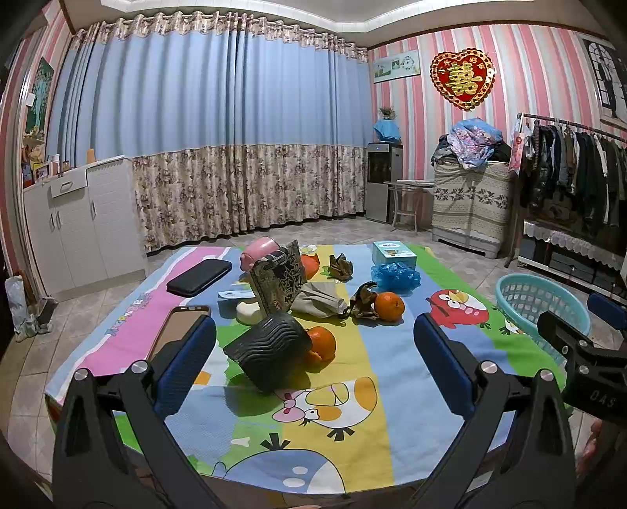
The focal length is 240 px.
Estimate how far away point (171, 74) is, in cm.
157.5
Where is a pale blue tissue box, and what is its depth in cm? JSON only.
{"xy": [386, 251], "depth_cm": 49.5}
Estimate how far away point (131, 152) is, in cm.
162.1
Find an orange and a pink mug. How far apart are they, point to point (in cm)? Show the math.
Orange: pixel (388, 304), depth ≈ 33.8 cm
Pink mug: pixel (262, 246), depth ≈ 48.2 cm
Gap across the image ≈ 23.0 cm
Depth gap = 48.2 - 33.8 = 14.4 cm
Total distance = √(gap across the image² + depth gap²) = √(23.0² + 14.4²) = 27.1 cm
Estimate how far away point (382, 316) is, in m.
0.34
